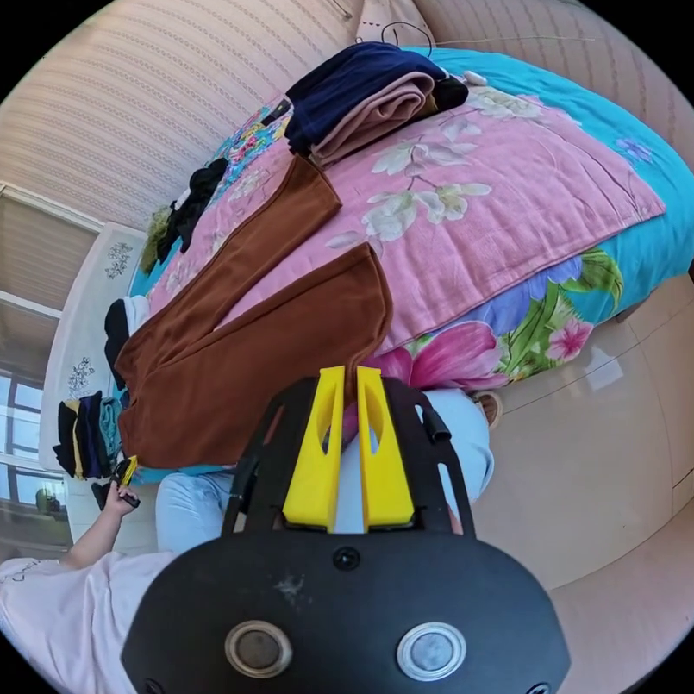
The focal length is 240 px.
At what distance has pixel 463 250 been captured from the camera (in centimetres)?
20.7

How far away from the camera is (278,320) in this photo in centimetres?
30.7

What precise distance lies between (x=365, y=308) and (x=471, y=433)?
159mm

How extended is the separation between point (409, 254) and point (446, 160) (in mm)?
155

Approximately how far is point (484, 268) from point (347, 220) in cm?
19.0

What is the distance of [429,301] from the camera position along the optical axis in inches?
8.69

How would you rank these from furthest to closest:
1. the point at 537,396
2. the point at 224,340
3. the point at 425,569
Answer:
the point at 537,396
the point at 224,340
the point at 425,569

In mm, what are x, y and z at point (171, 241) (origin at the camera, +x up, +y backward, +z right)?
(489, -868, -783)

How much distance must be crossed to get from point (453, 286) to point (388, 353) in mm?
91

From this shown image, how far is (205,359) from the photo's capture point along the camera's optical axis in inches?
14.88

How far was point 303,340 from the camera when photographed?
28.2 centimetres

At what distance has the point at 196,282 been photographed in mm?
553

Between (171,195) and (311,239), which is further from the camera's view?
(171,195)

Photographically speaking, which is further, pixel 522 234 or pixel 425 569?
pixel 522 234

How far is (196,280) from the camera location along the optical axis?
55.0cm

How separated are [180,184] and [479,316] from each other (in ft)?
6.76

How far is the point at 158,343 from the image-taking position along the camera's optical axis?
0.56 m

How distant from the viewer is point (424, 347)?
0.741ft

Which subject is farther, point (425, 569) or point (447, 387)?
point (447, 387)

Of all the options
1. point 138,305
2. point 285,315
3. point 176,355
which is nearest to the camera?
point 285,315

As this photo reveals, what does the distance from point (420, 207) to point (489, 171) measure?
0.318ft

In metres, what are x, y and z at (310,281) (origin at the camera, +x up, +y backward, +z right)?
(0.079, -0.283, -0.043)

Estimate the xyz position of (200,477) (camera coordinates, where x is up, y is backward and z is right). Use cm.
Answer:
(-32.4, -49.3, -37.8)
